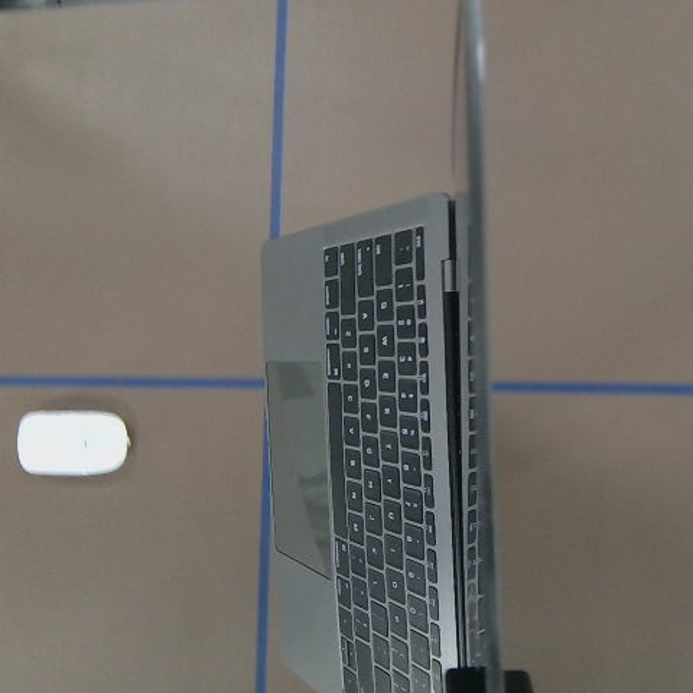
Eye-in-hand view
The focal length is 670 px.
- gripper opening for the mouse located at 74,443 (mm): 65
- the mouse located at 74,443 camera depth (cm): 66
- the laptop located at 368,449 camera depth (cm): 30
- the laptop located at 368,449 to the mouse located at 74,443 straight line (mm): 487
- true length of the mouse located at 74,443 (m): 0.12
